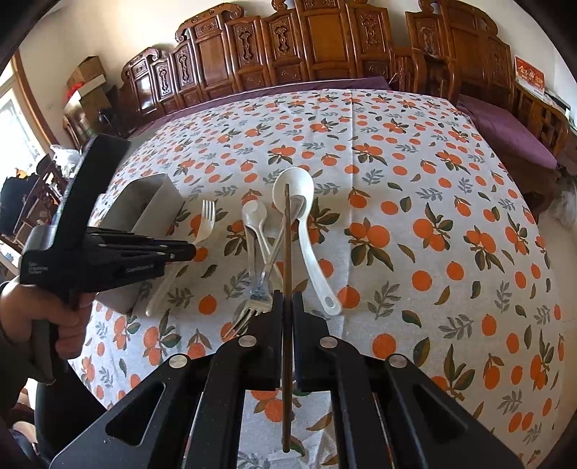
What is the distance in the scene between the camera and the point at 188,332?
0.195 metres

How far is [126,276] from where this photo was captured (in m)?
0.120

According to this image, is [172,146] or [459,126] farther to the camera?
[172,146]

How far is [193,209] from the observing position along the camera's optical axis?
0.305 m

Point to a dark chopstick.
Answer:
(286,252)

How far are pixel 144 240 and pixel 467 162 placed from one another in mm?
464

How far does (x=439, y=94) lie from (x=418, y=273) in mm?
829

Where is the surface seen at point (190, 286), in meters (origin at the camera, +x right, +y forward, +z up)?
(-0.107, 0.227, -0.048)

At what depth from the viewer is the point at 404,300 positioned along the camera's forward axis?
172mm

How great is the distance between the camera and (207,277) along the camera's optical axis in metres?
0.229

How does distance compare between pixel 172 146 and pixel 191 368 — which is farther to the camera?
pixel 172 146

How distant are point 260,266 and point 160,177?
0.230m

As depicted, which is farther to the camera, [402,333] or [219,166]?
[219,166]

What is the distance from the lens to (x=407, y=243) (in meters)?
0.204

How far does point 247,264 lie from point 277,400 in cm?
13.8

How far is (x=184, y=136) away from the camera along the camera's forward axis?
0.524 m

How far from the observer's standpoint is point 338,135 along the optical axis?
346 mm

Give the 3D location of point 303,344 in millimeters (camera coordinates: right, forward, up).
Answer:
(6, 78, -38)
